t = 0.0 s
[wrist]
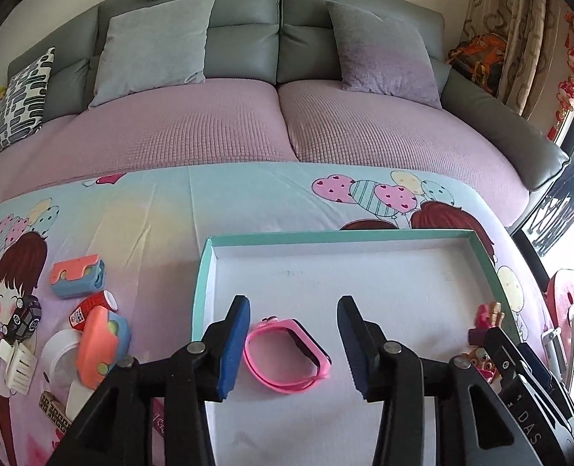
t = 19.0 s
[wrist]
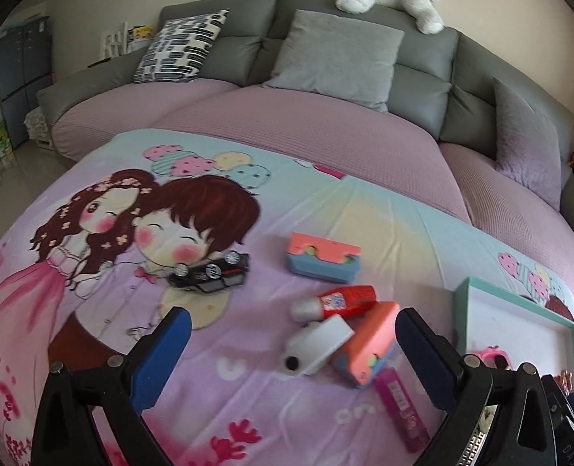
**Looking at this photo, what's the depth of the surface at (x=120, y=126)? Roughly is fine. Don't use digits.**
fifty-three centimetres

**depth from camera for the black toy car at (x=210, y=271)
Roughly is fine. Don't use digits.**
nineteen centimetres

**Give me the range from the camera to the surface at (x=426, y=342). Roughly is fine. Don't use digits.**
eight centimetres

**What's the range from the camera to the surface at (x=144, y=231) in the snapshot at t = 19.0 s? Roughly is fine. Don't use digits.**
twenty-three centimetres

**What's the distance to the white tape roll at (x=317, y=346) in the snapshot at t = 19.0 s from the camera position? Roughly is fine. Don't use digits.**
fourteen centimetres

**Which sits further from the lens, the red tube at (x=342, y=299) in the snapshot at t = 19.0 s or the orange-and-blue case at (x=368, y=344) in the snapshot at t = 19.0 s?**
the red tube

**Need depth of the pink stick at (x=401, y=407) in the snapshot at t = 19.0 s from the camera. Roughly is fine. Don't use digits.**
fourteen centimetres

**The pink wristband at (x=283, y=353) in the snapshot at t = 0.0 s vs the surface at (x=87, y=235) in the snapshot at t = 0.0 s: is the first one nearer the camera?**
yes

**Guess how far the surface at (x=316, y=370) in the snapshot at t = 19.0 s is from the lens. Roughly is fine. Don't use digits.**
sixteen centimetres

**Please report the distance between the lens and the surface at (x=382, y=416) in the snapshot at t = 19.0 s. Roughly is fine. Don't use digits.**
fourteen centimetres

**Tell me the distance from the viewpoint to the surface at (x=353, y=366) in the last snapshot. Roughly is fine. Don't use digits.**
fourteen centimetres

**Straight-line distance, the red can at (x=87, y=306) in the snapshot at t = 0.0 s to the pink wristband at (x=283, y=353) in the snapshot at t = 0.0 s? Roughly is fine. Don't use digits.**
eighteen centimetres

